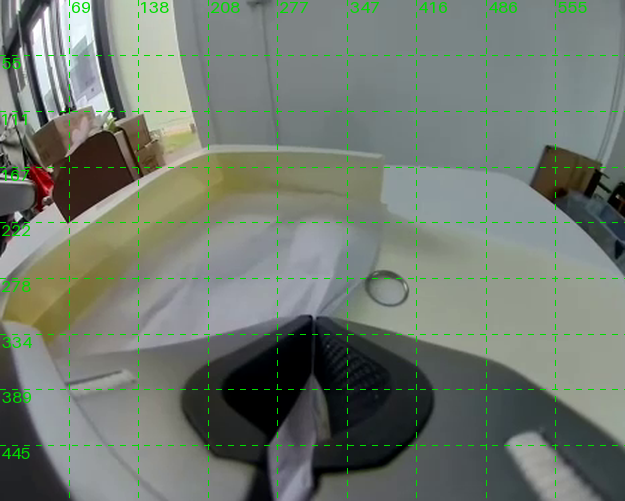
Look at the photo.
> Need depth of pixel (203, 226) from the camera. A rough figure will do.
18 centimetres.
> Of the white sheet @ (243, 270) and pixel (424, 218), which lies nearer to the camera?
The white sheet @ (243, 270).
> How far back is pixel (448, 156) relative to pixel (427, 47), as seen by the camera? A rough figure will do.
28 centimetres.
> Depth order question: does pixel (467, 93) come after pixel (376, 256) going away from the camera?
Yes.
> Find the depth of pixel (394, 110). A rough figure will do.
64 centimetres.
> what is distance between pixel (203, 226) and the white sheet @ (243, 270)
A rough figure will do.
7 centimetres.
